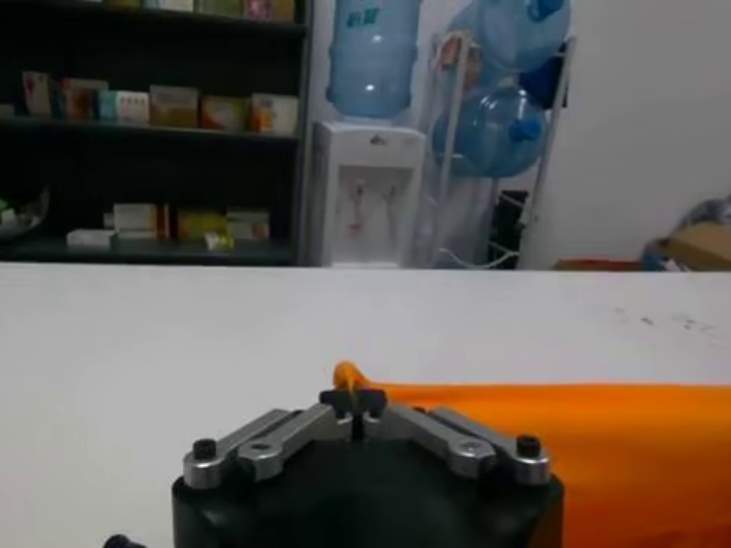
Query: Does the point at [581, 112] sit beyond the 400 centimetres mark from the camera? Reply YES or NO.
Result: NO
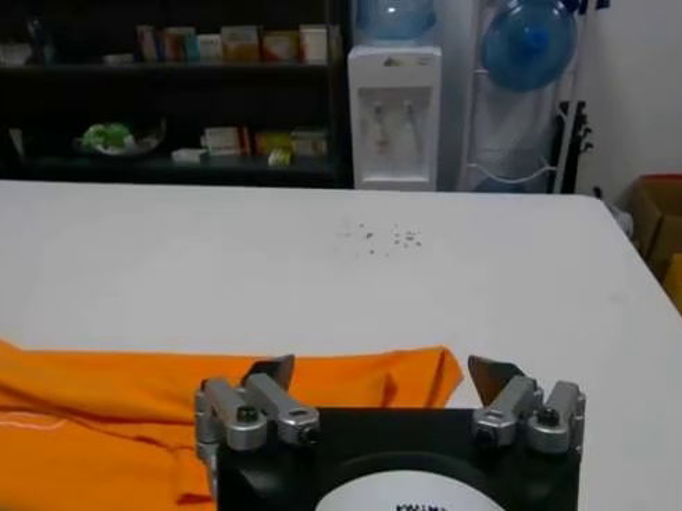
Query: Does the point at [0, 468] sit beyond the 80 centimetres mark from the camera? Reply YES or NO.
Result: NO
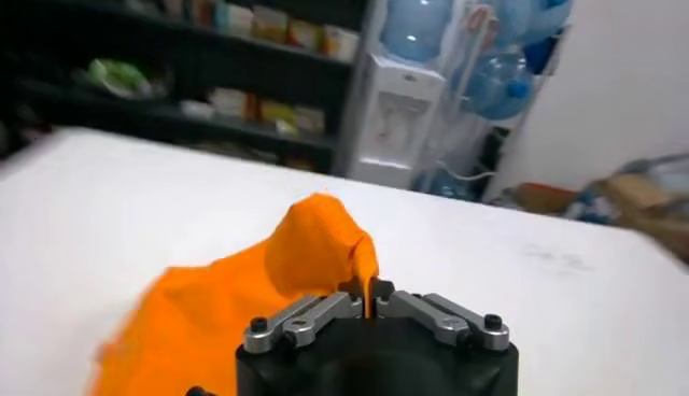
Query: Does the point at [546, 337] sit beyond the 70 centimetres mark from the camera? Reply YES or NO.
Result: NO
